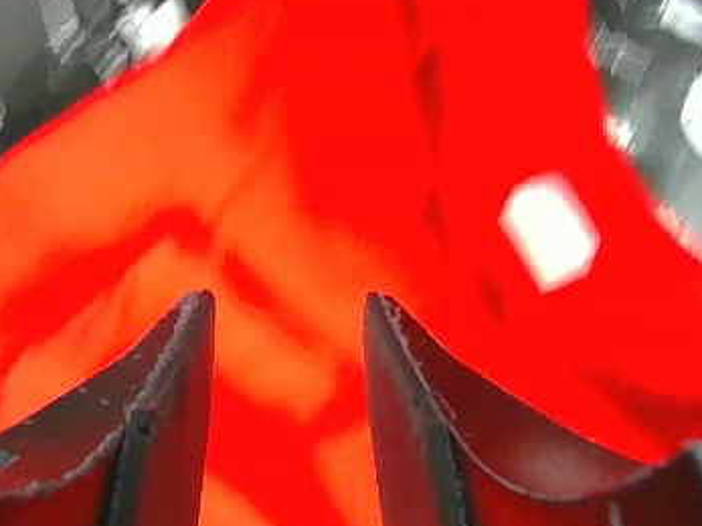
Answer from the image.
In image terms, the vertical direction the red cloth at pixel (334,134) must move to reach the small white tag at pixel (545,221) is down.
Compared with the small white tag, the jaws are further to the left in the image.
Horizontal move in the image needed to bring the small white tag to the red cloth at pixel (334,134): left.
